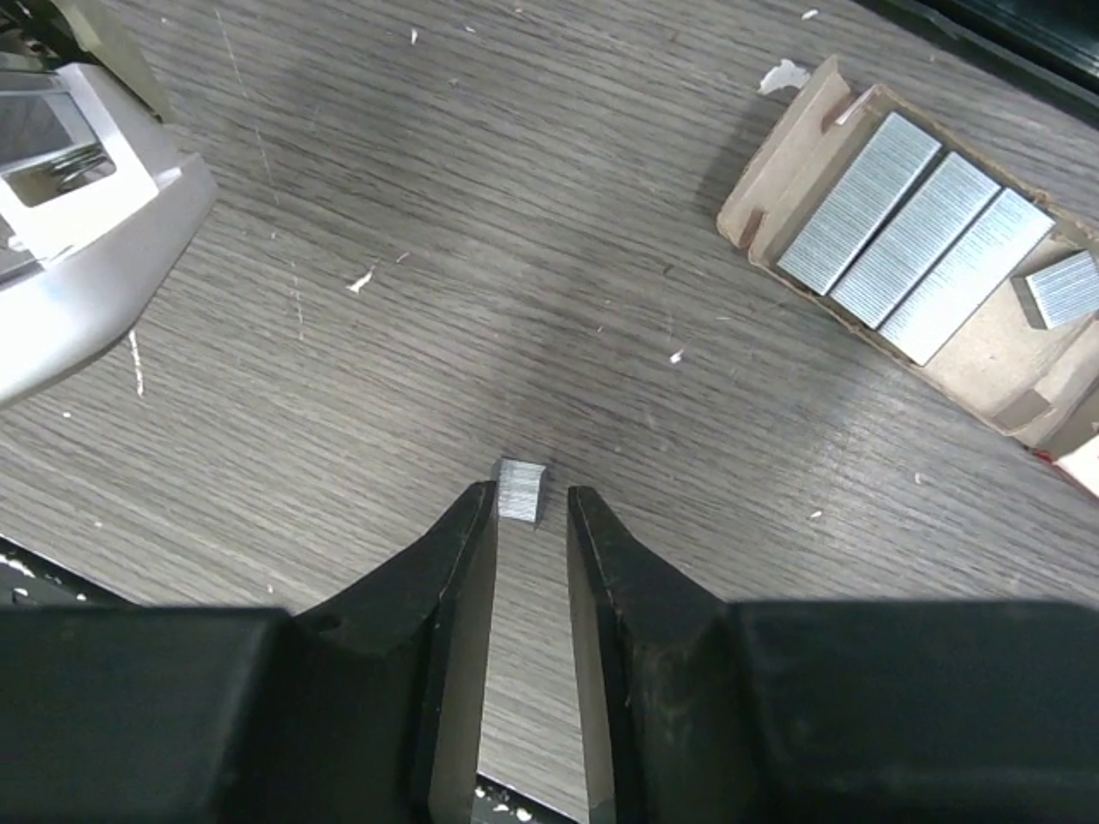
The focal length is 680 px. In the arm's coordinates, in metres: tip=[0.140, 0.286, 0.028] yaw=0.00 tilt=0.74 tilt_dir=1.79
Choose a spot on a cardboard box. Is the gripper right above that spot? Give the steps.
Cardboard box: at (1027, 378)
Going straight down, the gripper lands at: (546, 480)
Offset right in the image ≈ 0.105 m
Offset up in the image ≈ 0.027 m
Image right, in the arm's axes = (cos(yaw), sin(yaw)) = (cos(0.00), sin(0.00)) = (1.000, 0.000)
Image up, in the arm's axes = (-sin(yaw), cos(yaw)) = (0.000, 1.000)
Move = offset right * image right + offset up * image up = 0.105 * (1.000, 0.000) + 0.027 * (0.000, 1.000) = (0.105, 0.027) m
Goal = tip + move = (0.140, 0.286) + (0.105, 0.027) = (0.245, 0.313) m
Distance to move = sqrt(0.105^2 + 0.027^2) = 0.108 m
Lined up (within 0.02 m)? 0.108 >= 0.02, so no
